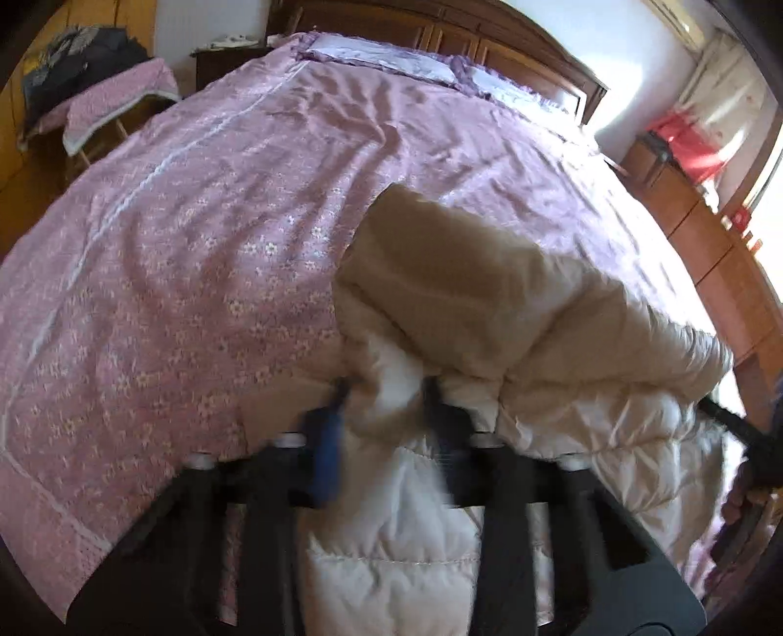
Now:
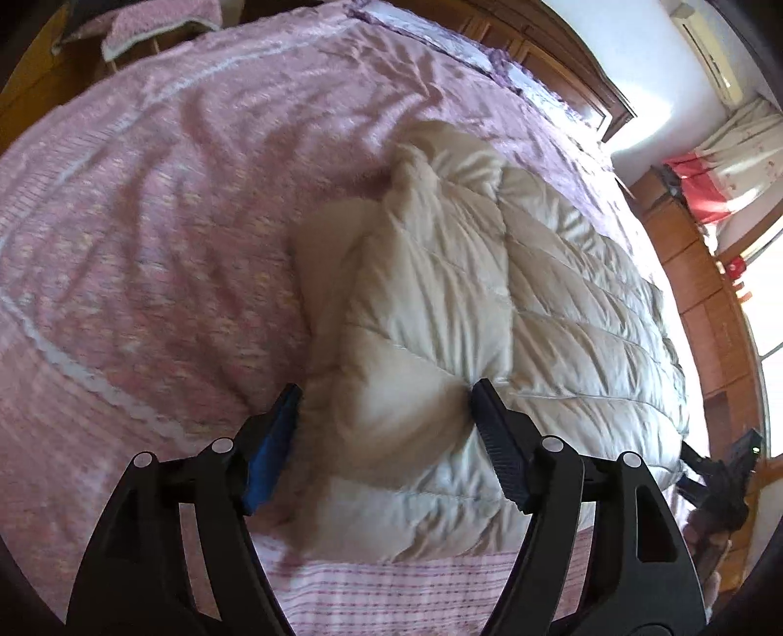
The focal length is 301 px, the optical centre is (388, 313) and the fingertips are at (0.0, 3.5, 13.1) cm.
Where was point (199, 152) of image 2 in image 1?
[142, 307]
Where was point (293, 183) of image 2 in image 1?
[226, 345]
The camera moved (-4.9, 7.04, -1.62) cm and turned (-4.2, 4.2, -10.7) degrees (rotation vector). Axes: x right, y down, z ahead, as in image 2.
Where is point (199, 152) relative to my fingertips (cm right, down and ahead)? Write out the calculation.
In image 1: (142, 307)
Lens distortion: too large to triangulate
Depth ≈ 16.3 cm
Right of the camera ≈ -13.7 cm
Down from the camera ≈ -11.7 cm
Offset = (right, down, depth) - fingertips = (-13.7, -11.7, 16.3) - (0.0, 3.5, 13.1) = (-13.7, -15.2, 3.2) cm
Would closing now pinch that exact spot? no
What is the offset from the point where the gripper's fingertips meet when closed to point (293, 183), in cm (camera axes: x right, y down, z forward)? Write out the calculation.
In image 1: (226, 345)
Lens distortion: too large to triangulate
Depth ≈ 17.4 cm
Right of the camera ≈ -6.1 cm
Down from the camera ≈ -8.4 cm
Offset = (right, down, depth) - fingertips = (-6.1, -8.4, 17.4) - (0.0, 3.5, 13.1) = (-6.1, -11.9, 4.3) cm
Would closing now pinch that exact spot? no
